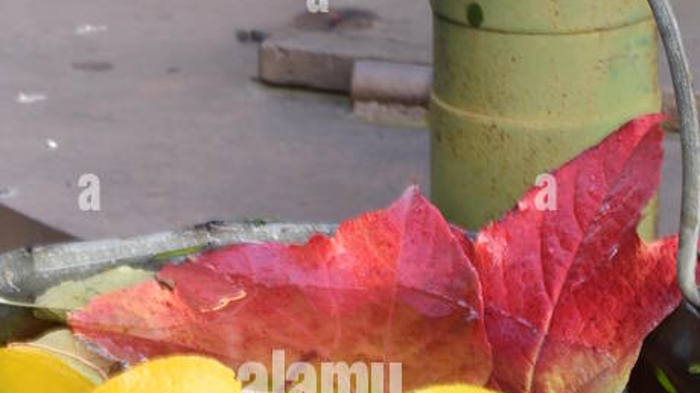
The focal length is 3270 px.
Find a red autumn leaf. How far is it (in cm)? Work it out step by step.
Location: (315, 306)
Endpoints: (70, 320), (477, 299)
Size in the image = √((477 − 70)² + (320 − 299)²) = 408 px
Physical size ≈ 13.2 cm
Distance from the camera = focal length × physical size / size in the image = 3270 × 13.2 / 408 = 105.8 cm
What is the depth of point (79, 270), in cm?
113.2
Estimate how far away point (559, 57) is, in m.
1.163
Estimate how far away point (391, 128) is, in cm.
143.6
